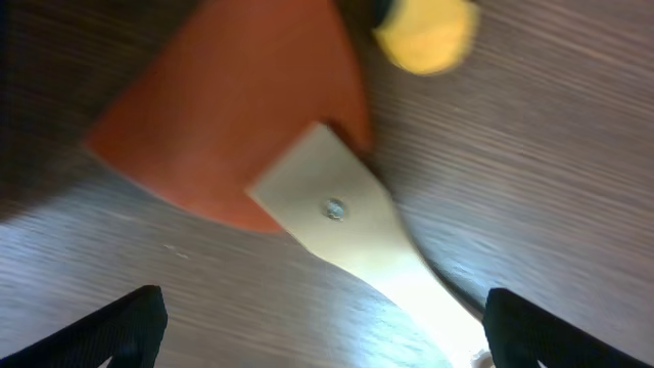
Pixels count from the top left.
Q: Roughly how far is the spot at <475, 82> from the spot at <356, 100> in the actual scene? (Unit: inches) Roughly is fine. Leave out the unit.
A: 2
Q: What is the direct line distance between the spot at <366, 92> and the spot at <564, 341>? (Unit: inches) Roughly is fine. Leave out the unit.
A: 4
Q: what depth is the spot at <366, 92> at
(Unit: inches) Roughly is fine. Leave out the unit.
A: 5
